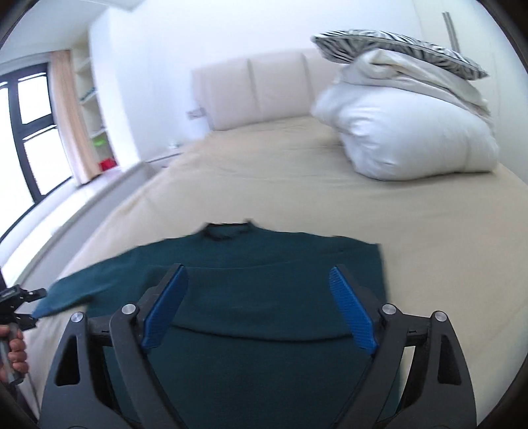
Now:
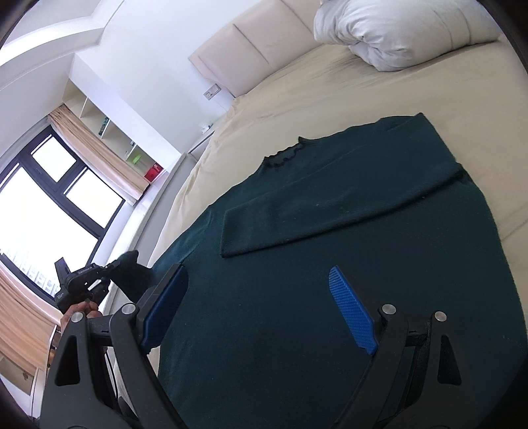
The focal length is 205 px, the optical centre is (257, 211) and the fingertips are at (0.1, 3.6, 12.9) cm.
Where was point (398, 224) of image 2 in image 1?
[305, 355]
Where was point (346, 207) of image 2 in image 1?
[263, 320]
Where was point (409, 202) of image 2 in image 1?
[323, 338]
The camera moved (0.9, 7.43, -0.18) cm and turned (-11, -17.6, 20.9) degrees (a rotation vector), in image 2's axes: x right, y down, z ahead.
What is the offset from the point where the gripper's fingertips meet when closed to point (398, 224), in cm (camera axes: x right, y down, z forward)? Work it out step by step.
In image 1: (305, 355)
Lens distortion: too large to triangulate
Estimated depth ≈ 17.4 cm
Right of the camera ≈ 14.5 cm
Down from the camera ≈ 1.3 cm
From the fingertips = (right, down, depth) − fingertips = (14.5, 1.3, 17.4) − (0.1, 3.6, 12.9) = (14.4, -2.3, 4.5) cm
Would the fingertips close on that exact spot? no
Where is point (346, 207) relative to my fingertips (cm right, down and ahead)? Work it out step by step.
In image 1: (263, 320)
Lens distortion: too large to triangulate
Estimated depth ≈ 22.9 cm
Right of the camera ≈ 10.6 cm
Down from the camera ≈ -0.6 cm
From the fingertips = (right, down, depth) − fingertips = (10.6, -0.6, 22.9) − (0.1, 3.6, 12.9) = (10.5, -4.2, 10.0) cm
Would the fingertips close on that exact spot? no
